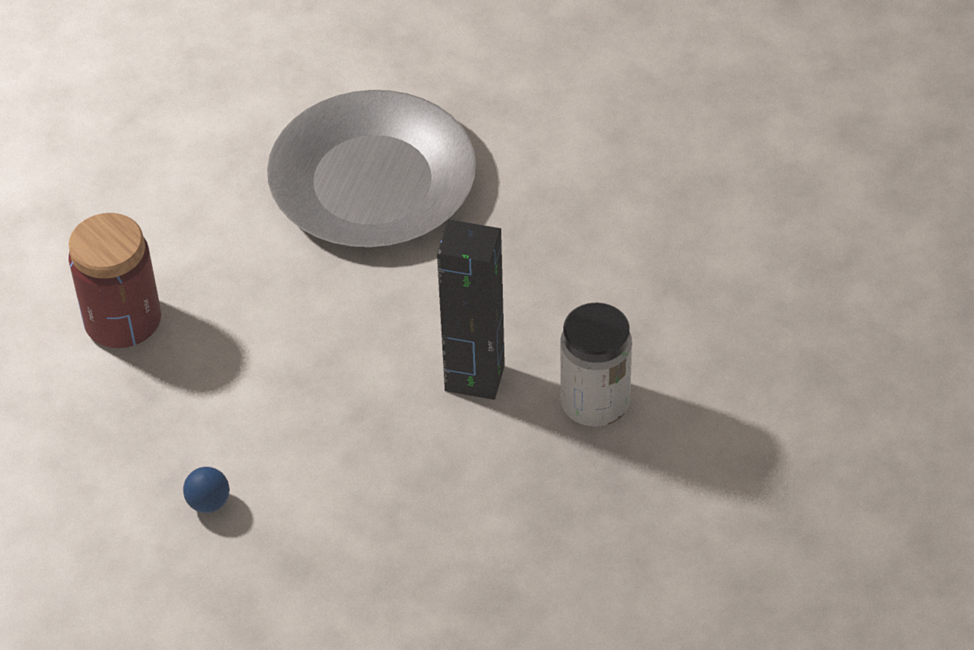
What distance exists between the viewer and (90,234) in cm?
224.0

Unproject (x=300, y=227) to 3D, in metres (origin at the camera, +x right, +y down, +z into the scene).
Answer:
(-0.169, -0.089, 2.360)

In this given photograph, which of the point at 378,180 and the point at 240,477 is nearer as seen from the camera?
the point at 240,477

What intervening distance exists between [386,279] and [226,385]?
0.591ft

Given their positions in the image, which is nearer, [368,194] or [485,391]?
[485,391]

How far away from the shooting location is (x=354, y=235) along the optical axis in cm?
236.3

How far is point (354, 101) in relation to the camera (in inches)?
96.77

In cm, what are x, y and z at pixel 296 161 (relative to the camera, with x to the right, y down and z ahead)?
(-17.7, -15.2, 242.2)

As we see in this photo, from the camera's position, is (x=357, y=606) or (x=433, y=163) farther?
(x=433, y=163)

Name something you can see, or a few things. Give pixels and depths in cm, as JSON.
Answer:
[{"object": "box", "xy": [471, 308], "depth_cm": 216.7}, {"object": "ball", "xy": [206, 489], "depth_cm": 216.9}]

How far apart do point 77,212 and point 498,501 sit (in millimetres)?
507

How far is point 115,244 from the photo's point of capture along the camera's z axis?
223.2 cm

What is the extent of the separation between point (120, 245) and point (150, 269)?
4.1cm

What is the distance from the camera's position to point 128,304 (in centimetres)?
225.6

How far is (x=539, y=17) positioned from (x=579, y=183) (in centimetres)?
21.7

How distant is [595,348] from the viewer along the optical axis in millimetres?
2162

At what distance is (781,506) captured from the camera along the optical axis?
218.9cm

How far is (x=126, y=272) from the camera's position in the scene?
7.314 ft
